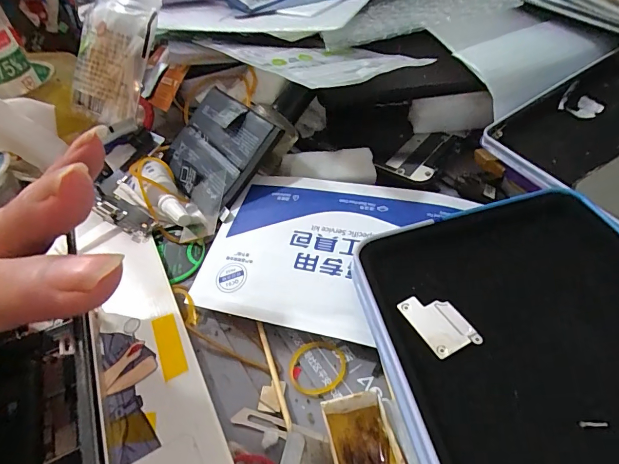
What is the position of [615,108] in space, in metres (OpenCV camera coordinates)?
(0.156, -0.063, 0.197)

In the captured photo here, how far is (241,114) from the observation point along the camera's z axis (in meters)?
0.22

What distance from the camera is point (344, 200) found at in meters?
0.20

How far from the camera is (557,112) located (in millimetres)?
206

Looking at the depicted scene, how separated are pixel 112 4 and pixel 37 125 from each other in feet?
0.32

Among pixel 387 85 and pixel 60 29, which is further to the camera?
pixel 60 29

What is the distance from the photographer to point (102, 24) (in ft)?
0.85

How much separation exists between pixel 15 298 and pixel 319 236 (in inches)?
4.82

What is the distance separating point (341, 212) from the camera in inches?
7.51

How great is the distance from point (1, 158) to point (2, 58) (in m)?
0.07

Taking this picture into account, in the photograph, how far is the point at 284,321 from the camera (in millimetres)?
166

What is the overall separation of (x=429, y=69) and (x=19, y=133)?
25.3 cm

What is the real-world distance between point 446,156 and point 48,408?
0.23m

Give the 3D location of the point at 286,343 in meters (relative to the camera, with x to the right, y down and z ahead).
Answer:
(-0.010, 0.049, 0.170)

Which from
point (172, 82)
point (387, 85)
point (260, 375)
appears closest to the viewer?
point (260, 375)

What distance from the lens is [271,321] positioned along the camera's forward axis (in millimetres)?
167

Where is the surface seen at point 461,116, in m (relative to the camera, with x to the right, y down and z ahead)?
(0.092, -0.070, 0.235)

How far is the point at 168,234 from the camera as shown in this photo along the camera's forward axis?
8.60 inches

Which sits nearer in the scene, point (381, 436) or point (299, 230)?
point (381, 436)

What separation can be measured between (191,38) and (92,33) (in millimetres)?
64

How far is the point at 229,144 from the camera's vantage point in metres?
0.22

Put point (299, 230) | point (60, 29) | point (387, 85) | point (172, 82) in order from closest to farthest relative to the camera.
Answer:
point (299, 230) → point (387, 85) → point (172, 82) → point (60, 29)

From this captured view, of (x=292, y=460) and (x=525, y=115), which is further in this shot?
(x=525, y=115)
